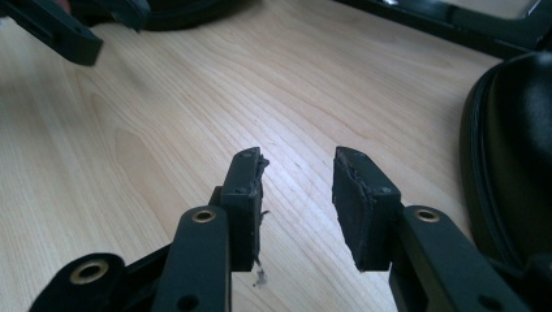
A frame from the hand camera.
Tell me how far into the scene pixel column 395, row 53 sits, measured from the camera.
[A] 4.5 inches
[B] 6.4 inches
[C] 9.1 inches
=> [C]
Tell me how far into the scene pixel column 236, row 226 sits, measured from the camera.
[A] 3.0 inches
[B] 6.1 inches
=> [A]
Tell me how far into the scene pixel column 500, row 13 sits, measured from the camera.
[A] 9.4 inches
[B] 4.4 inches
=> [A]
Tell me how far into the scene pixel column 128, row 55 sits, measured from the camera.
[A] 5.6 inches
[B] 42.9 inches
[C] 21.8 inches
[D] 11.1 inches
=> [D]
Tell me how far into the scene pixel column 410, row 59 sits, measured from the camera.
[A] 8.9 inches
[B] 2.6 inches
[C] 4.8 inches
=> [A]
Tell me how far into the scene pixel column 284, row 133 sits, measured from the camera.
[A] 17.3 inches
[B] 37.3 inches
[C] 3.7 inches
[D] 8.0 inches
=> [D]
